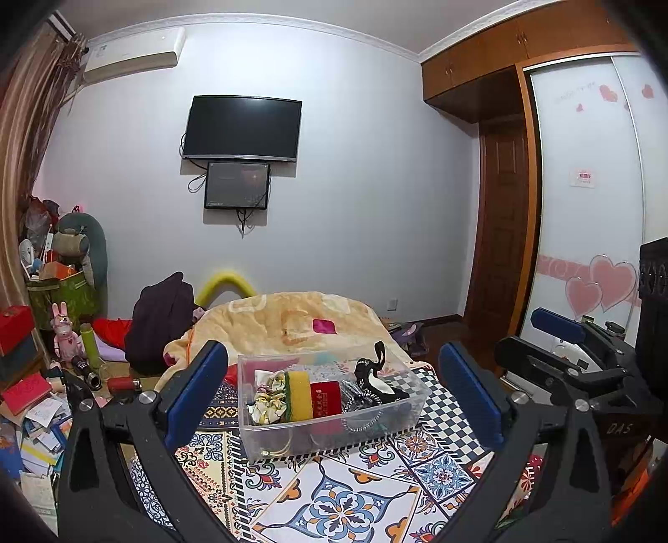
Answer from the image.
Query: What is the depth value of pixel <291, 176>? Measure in m. Tell me briefly.
Result: The range from the camera to pixel <291, 176> is 1.58m.
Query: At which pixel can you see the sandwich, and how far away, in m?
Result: I can't find the sandwich in this picture.
Query: Check which of pixel <419, 77> and the floral scrunchie is farther from the camera. Use a full sentence.
Result: Of pixel <419, 77> and the floral scrunchie, the one sitting further away is pixel <419, 77>.
Query: Compare pixel <397, 426> with pixel <380, 157>: which one is closer to the camera? Use a full sentence.
Result: Between pixel <397, 426> and pixel <380, 157>, the one that comes first in depth is pixel <397, 426>.
